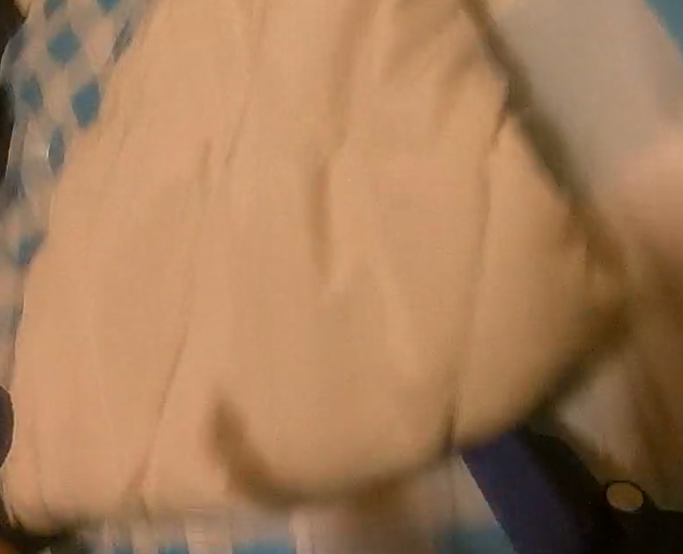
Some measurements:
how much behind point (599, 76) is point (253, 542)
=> 89mm
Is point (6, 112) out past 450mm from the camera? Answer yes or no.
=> Yes
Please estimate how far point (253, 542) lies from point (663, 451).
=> 160mm
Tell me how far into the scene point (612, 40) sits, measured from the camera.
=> 104mm
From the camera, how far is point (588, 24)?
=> 109mm
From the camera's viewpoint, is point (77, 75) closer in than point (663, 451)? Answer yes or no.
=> No
